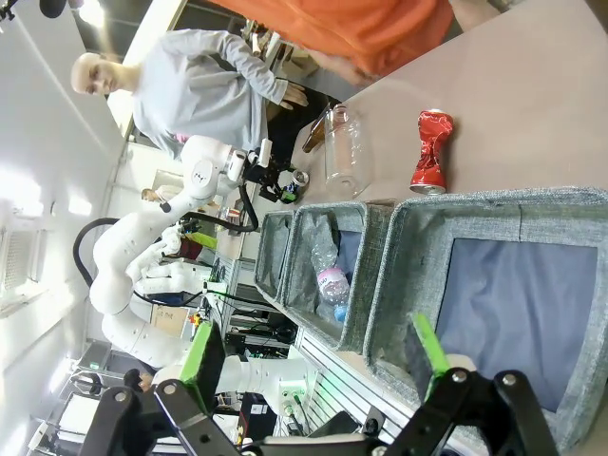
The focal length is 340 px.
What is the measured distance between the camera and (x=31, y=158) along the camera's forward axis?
219.6 centimetres

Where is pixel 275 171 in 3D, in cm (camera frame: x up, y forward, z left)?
(18.0, 96.1, 8.1)

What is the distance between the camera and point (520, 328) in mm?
300

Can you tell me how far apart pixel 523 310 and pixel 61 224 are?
13.036 ft

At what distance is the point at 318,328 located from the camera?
59.0cm

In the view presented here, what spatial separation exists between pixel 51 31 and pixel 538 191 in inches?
122.49

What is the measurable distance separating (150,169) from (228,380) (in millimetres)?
4567

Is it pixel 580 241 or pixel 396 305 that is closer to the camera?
pixel 580 241

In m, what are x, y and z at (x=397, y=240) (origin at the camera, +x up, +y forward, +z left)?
(-0.008, 0.423, -0.118)

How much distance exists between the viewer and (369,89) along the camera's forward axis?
753mm

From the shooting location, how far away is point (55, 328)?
3091 mm

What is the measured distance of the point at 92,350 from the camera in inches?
165.19

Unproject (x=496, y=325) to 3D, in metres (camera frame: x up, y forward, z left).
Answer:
(-0.101, 0.330, -0.213)

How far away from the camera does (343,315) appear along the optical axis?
587 millimetres

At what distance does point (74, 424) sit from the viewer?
8.117 ft

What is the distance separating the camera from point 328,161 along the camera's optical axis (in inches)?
33.39

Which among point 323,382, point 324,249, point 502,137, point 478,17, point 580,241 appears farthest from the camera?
point 323,382

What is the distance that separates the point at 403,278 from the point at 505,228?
0.15 m

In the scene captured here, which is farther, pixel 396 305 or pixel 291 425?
pixel 291 425

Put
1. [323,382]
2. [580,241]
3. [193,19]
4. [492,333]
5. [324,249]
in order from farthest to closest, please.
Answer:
[193,19] > [323,382] > [324,249] > [492,333] > [580,241]

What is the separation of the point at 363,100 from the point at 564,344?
680 mm

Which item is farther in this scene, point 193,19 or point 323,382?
point 193,19
